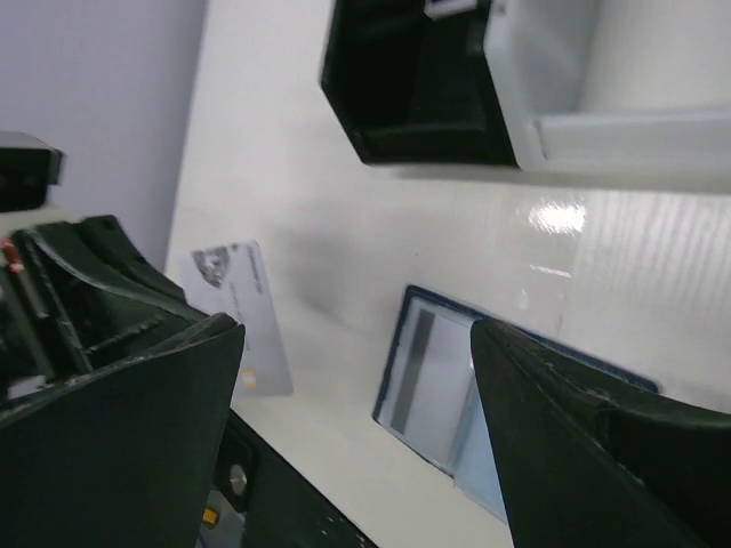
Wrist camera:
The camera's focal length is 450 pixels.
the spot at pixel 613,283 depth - 22 centimeters.
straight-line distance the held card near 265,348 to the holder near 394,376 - 11 centimeters.
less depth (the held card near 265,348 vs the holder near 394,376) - The held card.
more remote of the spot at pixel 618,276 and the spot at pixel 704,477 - The spot at pixel 618,276.
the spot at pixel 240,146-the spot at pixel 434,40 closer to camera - The spot at pixel 434,40.
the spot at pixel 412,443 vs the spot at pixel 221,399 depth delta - 16 centimeters.
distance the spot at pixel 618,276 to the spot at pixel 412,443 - 16 centimeters.
